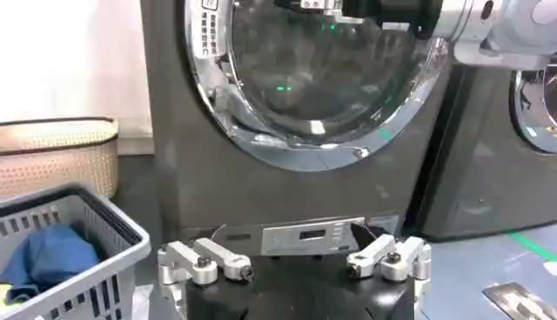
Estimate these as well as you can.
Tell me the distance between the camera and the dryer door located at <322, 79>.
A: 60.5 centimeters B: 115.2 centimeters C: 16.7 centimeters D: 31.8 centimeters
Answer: A
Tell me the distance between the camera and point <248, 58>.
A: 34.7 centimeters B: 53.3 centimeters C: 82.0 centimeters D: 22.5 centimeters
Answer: B
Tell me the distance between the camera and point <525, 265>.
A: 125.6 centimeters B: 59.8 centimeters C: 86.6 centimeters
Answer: C
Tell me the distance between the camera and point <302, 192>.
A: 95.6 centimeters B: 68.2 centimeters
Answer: B
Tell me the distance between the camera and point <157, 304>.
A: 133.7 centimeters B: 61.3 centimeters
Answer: B
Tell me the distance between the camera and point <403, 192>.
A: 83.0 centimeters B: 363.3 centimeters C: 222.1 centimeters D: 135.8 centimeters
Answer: A
